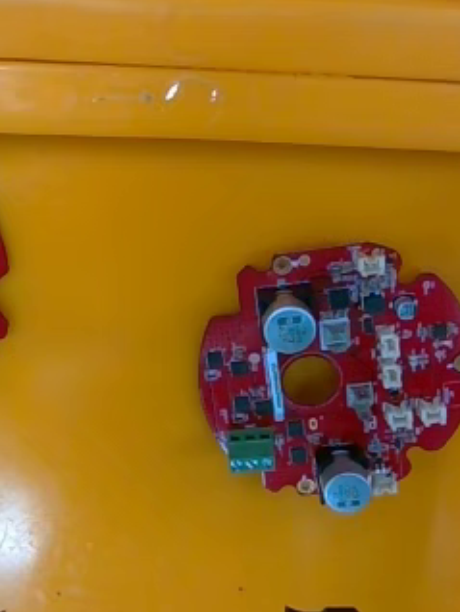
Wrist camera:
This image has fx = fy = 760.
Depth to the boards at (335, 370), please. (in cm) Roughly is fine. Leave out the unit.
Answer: 26
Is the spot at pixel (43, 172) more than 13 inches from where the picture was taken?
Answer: nope
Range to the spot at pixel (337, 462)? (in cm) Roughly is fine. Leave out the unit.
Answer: 26
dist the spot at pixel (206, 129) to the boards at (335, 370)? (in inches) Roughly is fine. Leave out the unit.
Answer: 5
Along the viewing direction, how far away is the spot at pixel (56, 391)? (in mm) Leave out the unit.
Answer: 250
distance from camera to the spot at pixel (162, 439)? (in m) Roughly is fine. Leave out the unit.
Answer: 0.26
